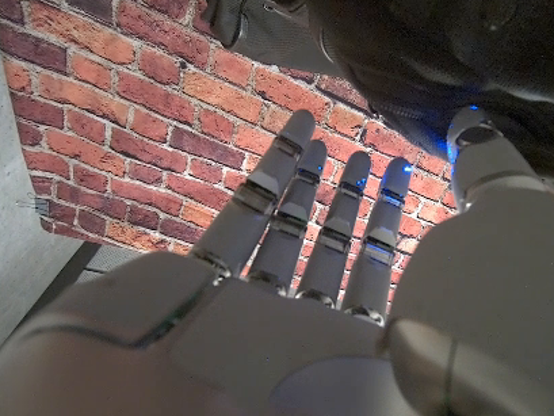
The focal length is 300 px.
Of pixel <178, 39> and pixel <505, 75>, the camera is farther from pixel <178, 39>.
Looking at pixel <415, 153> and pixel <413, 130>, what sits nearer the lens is pixel <413, 130>.
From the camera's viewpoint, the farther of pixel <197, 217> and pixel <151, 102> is pixel <197, 217>.
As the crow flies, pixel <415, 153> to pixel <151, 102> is 70.4 centimeters.
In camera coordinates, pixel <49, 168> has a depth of 98.1 centimeters.
